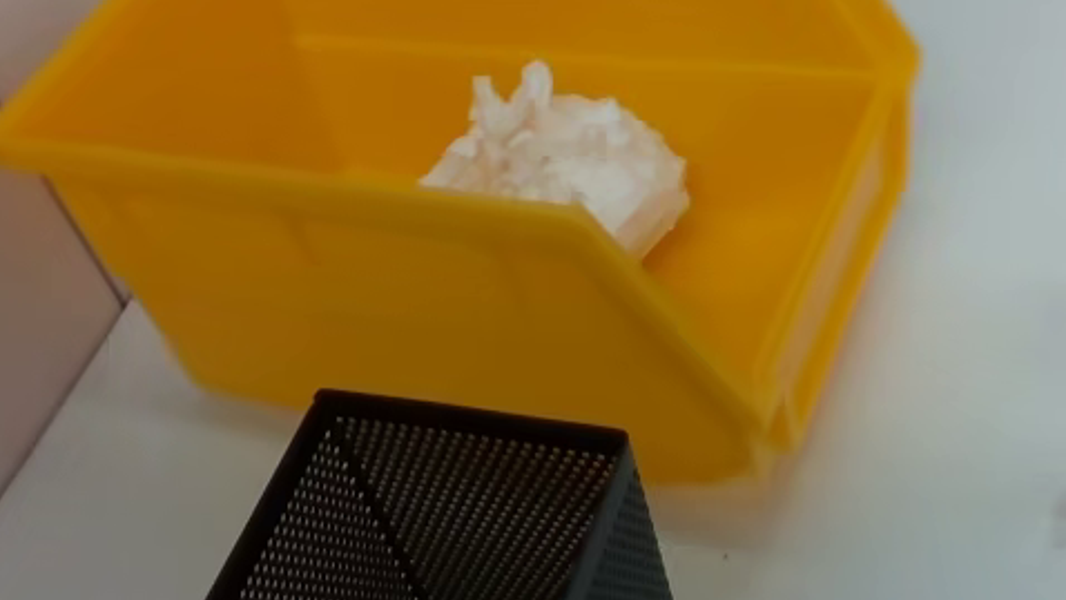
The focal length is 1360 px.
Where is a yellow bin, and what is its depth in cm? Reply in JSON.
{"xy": [237, 123], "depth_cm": 45.2}
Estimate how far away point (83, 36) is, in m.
0.40
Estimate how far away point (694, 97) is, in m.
0.42
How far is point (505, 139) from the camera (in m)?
0.41
